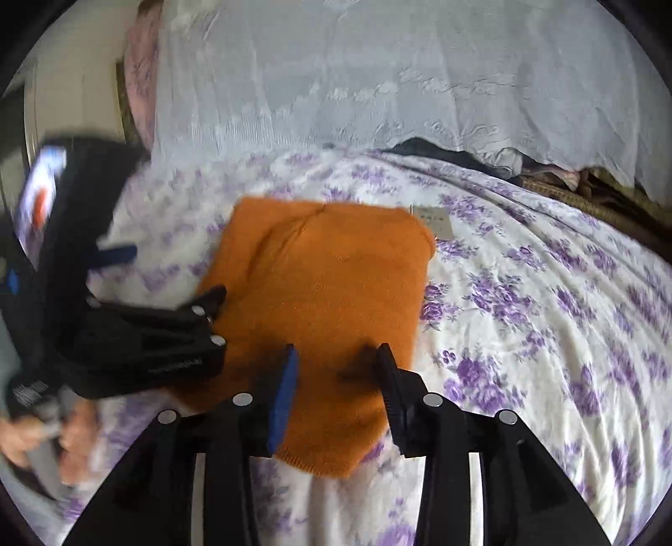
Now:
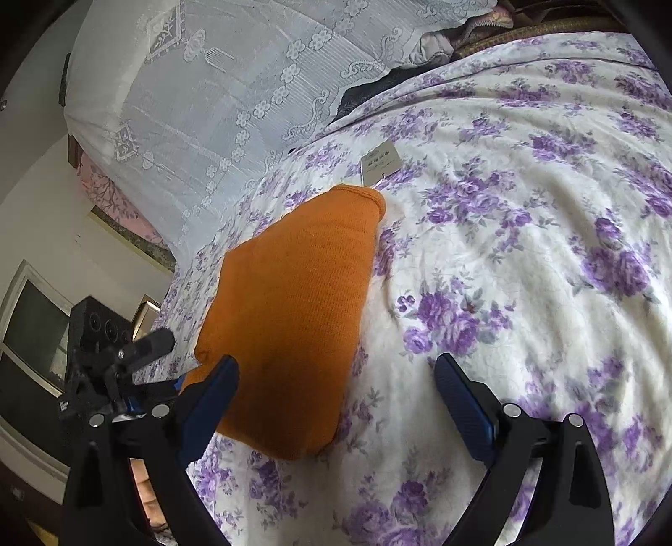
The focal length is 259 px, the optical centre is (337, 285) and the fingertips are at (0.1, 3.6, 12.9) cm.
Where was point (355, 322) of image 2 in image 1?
[408, 352]
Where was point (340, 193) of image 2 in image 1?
[412, 225]
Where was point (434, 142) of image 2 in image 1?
[485, 240]
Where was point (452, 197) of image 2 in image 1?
[492, 294]
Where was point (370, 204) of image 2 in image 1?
[428, 254]
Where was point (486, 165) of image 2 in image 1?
[523, 287]
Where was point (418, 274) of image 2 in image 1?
[461, 340]
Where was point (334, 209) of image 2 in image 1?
[403, 237]
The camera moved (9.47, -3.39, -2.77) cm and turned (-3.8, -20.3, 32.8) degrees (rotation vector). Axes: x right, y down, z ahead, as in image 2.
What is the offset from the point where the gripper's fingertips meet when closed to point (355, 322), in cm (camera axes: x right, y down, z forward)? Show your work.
In image 1: (408, 352)
Lens distortion: small
With the camera's turn undone = (408, 352) rotated by (3.8, 20.3, -32.8) degrees = (543, 259)
Disparity in x = 543 - 355 = 188 px
Pixels from centre = 543 - 337 = 206 px
Depth = (focal length · move right - pixels from centre · move ahead) / disparity = (259 · 9.47 - 206 · (-2.77)) / 188 = (2452.73 - (-570.62)) / 188 = 3023.35 / 188 = 16.1 cm
Right of the camera = (x - centre x) · depth / focal length = (355 - 337) · 16.1 / 259 = 1.1 cm
Down from the camera = (y - centre y) · depth / focal length = (322 - 285) · 16.1 / 259 = 2.3 cm
From the fingertips = (right, down, depth) - fingertips = (1.1, 2.3, 16.1) - (0.1, 3.6, 12.9) = (1.0, -1.3, 3.2) cm
Would closing now pinch that exact spot? no
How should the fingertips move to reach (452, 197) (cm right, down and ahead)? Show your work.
In image 1: (492, 294)
Lens distortion: too large to triangulate
Depth ≈ 17.1 cm
Right of the camera ≈ 8.5 cm
Down from the camera ≈ -6.6 cm
From the fingertips = (right, down, depth) - fingertips = (8.5, -6.6, 17.1) - (0.1, 3.6, 12.9) = (8.4, -10.2, 4.2) cm
Would closing now pinch that exact spot? no
